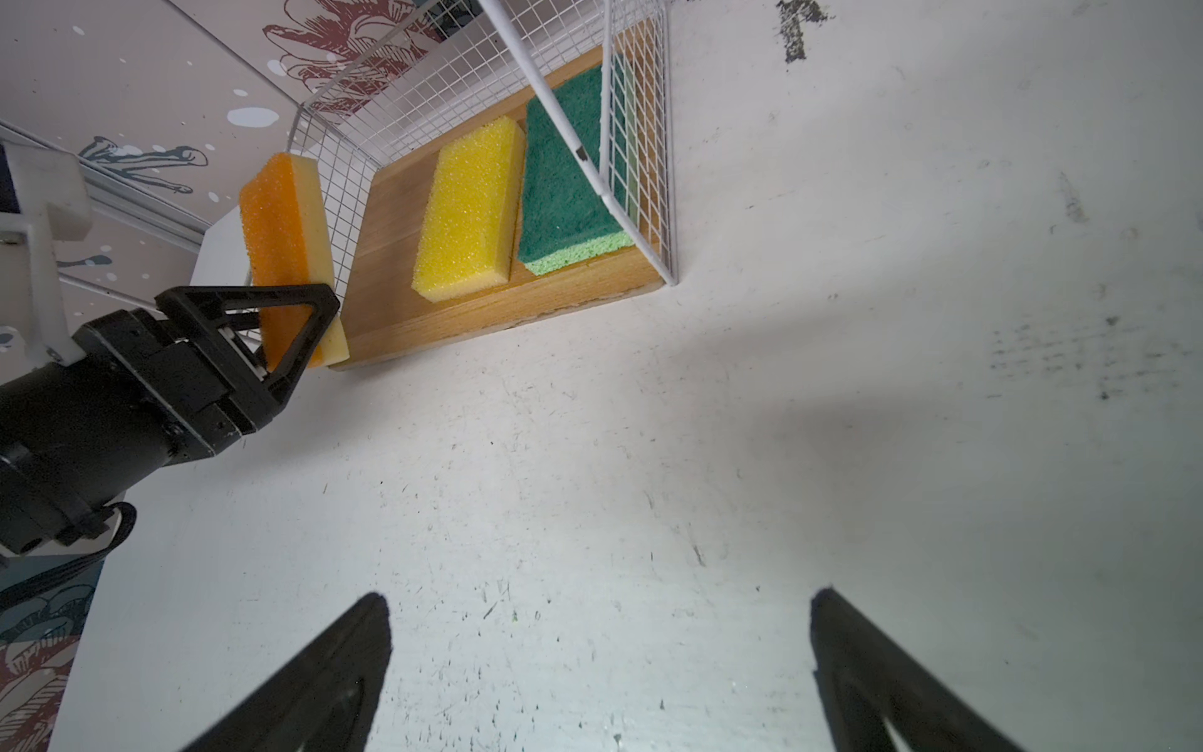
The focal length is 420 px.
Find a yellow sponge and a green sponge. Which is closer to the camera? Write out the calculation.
Yellow sponge: at (465, 244), depth ≈ 27.2 cm
Green sponge: at (570, 228), depth ≈ 22.8 cm
Comparison: 22.8 < 27.2
Closer to the camera: green sponge
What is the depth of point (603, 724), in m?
0.186
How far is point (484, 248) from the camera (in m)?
0.263
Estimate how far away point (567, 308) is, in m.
0.247
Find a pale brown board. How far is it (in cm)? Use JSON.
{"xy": [395, 322], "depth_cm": 31.9}
